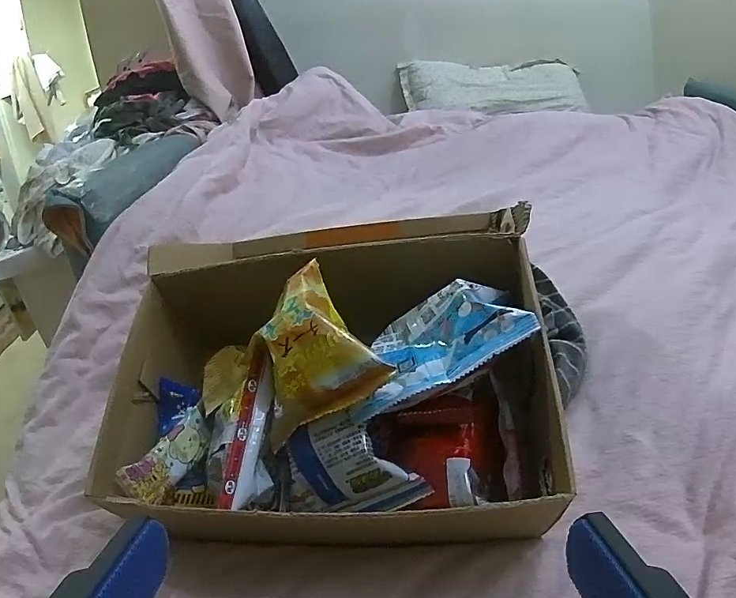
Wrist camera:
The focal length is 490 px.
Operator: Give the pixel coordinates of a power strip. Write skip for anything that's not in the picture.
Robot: skip
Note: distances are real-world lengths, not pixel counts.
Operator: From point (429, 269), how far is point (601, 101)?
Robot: Best guess: 166.3 cm.
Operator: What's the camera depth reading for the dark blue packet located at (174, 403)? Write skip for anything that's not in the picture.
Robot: About 34.3 cm.
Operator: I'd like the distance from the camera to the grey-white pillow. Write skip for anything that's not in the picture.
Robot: 149.7 cm.
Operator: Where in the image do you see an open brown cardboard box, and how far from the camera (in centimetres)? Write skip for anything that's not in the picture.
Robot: (332, 525), 23.6 cm
